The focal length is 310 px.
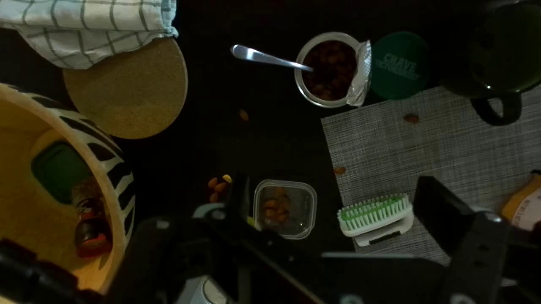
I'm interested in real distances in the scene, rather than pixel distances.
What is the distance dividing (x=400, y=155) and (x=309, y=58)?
7.56 inches

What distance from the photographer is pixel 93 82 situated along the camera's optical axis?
0.447 meters

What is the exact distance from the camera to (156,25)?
0.383 metres

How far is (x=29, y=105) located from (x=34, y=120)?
0.171 metres

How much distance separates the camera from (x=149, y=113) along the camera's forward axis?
45.2 centimetres

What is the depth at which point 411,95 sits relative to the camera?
1.355ft

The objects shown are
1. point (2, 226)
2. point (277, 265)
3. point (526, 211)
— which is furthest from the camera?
point (2, 226)

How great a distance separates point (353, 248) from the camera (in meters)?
0.488

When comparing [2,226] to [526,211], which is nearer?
[526,211]

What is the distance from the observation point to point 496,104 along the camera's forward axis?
410 mm

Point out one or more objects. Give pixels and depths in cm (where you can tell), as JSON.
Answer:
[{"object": "white hand brush", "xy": [376, 220], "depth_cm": 43.4}, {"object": "clear plastic tub", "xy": [310, 211]}]

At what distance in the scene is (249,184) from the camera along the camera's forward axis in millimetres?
477

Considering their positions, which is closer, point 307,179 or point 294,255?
point 294,255

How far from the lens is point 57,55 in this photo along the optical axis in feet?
1.364

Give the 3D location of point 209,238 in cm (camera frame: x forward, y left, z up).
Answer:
(11.1, 2.3, -3.0)

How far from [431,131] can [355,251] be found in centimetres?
21.1

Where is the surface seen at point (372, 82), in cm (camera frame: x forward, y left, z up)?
(41.3, -13.3, 9.5)

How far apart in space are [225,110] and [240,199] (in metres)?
0.335
